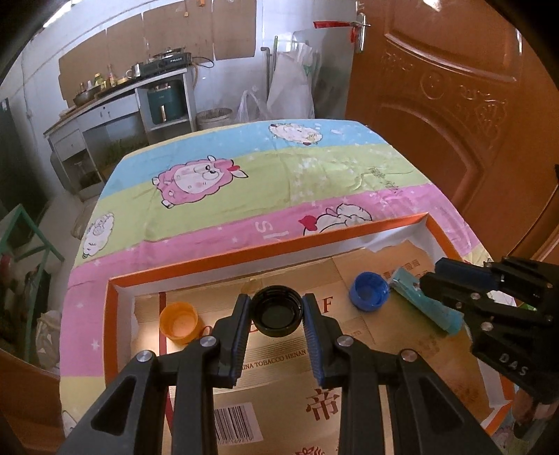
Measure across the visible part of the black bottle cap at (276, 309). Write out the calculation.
Physical size ≈ 3.0 cm
Opposite edges: (276, 285), (276, 337)
Size in the image = 337 − 285 = 52 px
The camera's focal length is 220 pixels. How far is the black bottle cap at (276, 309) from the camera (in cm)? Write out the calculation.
Depth = focal length × physical size / size in the image = 220 × 3.0 / 52 = 12.7 cm
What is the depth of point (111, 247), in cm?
18.7
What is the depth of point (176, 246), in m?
0.190
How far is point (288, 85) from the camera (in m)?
0.992
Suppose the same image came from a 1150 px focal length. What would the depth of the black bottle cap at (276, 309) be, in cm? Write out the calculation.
Depth = focal length × physical size / size in the image = 1150 × 3.0 / 52 = 66.3 cm
